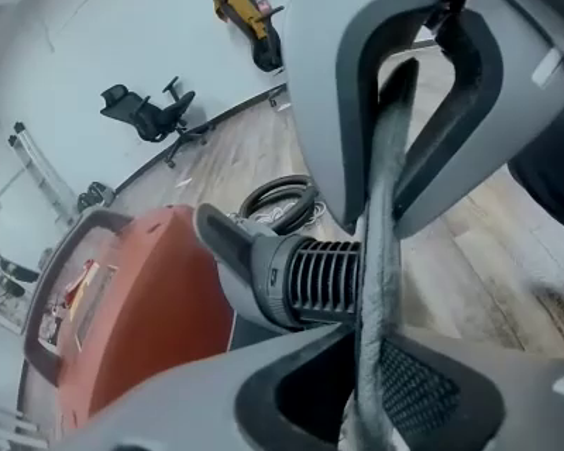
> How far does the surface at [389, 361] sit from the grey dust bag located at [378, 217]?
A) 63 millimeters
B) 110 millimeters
A)
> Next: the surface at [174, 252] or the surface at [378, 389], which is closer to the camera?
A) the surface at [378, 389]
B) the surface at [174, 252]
A)
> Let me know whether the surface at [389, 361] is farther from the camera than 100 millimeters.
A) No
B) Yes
A)
